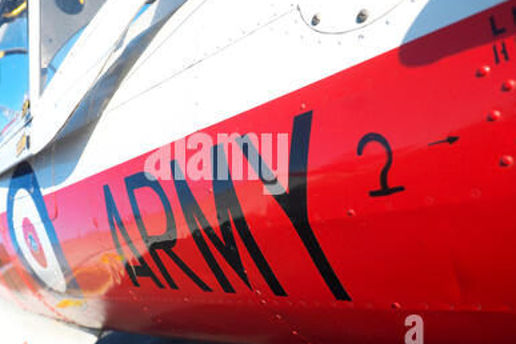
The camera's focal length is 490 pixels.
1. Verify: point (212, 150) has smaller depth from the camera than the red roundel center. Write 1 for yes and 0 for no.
1
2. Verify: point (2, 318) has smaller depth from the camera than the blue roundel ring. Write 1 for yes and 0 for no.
0
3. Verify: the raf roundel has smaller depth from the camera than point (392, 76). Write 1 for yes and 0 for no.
0
